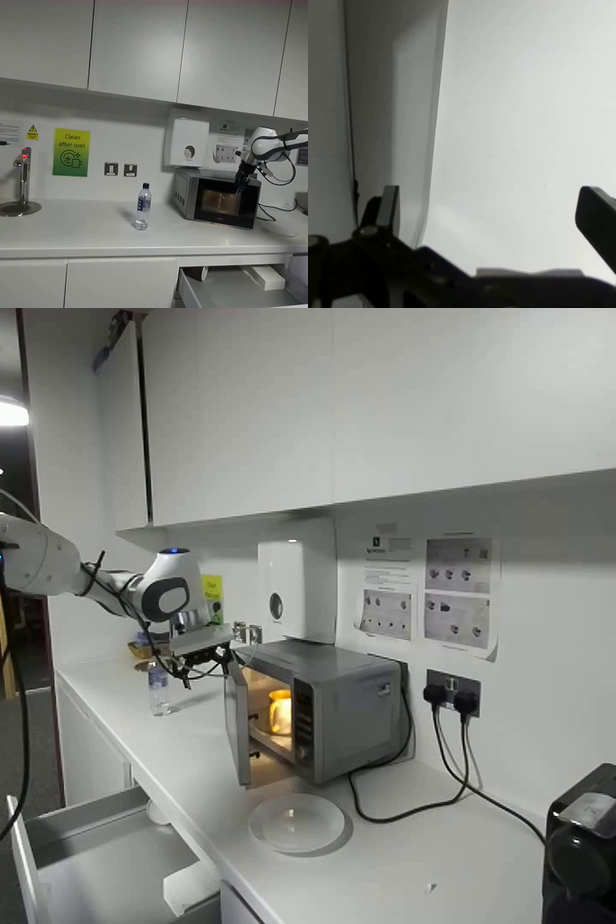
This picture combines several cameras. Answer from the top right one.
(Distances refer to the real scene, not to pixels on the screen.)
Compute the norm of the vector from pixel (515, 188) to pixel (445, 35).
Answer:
~21.1 centimetres
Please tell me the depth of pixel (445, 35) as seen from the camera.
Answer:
~33.8 centimetres
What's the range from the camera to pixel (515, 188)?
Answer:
~43.4 centimetres
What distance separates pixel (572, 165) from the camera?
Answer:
~40.7 centimetres
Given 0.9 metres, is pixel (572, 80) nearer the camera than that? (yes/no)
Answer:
yes
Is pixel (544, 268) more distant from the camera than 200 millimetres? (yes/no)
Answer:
yes
